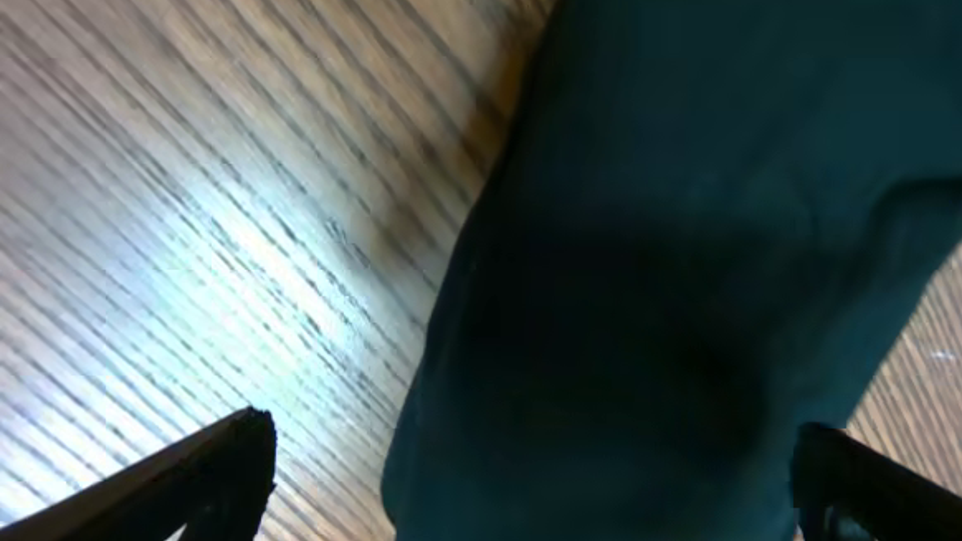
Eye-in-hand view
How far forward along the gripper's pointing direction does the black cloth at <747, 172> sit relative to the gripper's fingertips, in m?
Approximately 0.045 m
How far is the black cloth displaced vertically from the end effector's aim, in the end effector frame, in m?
Up 0.035 m
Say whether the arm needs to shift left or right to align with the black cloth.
Right
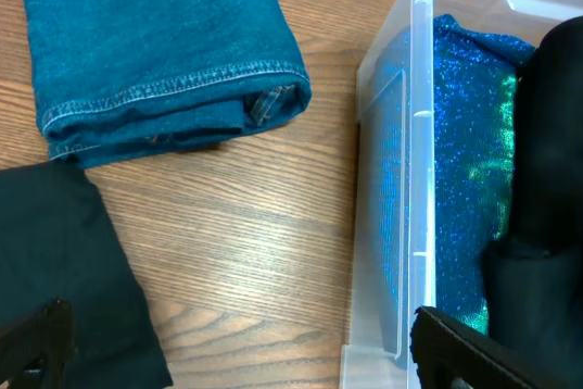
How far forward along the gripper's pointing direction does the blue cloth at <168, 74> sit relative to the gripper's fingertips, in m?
Approximately 0.197 m
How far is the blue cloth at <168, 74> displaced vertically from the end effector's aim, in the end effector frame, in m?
Up 0.038 m
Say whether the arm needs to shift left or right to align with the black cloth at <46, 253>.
Left
